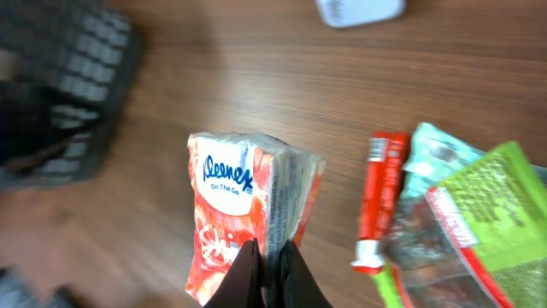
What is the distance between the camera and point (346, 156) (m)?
0.325 m

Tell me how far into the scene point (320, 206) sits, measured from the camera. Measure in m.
0.328 m

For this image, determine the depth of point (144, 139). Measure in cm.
49.9 cm

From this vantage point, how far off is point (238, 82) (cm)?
42.4 cm

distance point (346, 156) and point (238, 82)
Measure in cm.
20.5 cm

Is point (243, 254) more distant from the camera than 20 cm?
no

